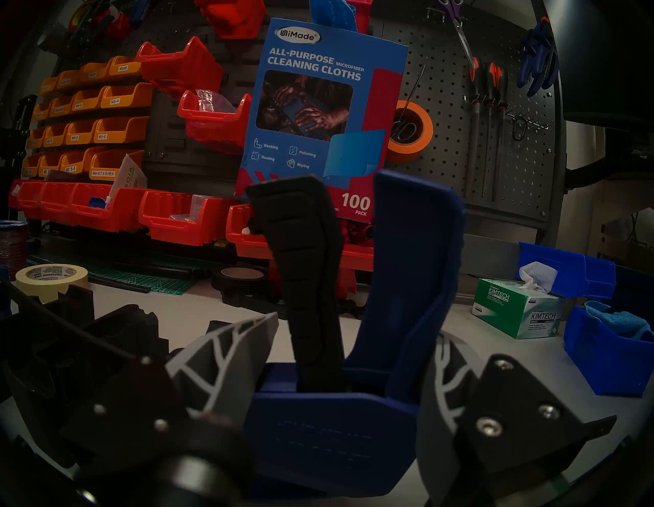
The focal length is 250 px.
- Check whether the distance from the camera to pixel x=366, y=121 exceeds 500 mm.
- No
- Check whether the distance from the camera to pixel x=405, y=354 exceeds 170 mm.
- No
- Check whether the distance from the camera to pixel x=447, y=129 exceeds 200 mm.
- Yes
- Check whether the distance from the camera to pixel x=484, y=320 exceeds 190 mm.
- Yes
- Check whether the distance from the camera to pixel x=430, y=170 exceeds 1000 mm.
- No
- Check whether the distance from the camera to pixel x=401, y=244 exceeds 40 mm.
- Yes
